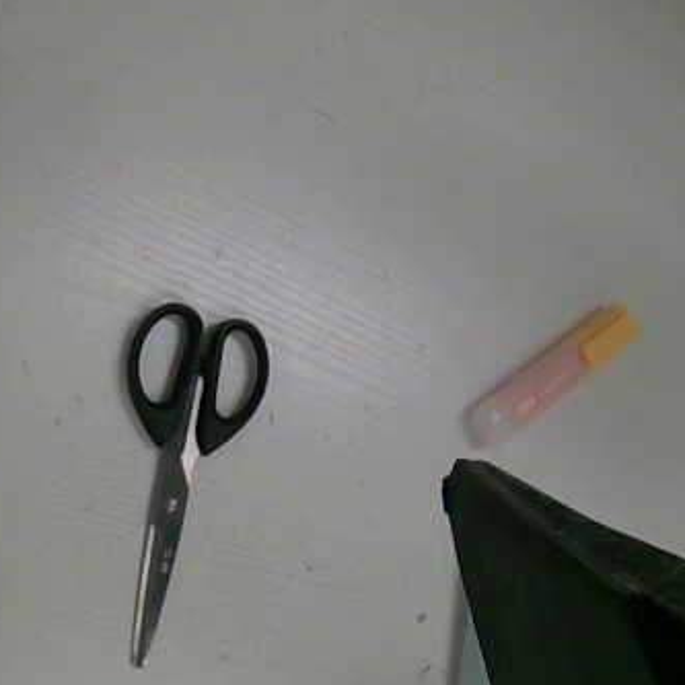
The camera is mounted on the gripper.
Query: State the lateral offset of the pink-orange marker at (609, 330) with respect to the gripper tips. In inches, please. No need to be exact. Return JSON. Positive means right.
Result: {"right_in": 8}
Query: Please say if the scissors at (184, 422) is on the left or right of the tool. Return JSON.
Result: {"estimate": "left"}
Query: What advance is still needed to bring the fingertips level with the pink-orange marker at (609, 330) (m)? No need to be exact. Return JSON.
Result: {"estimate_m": 0.22}
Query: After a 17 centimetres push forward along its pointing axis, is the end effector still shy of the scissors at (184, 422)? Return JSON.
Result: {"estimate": false}
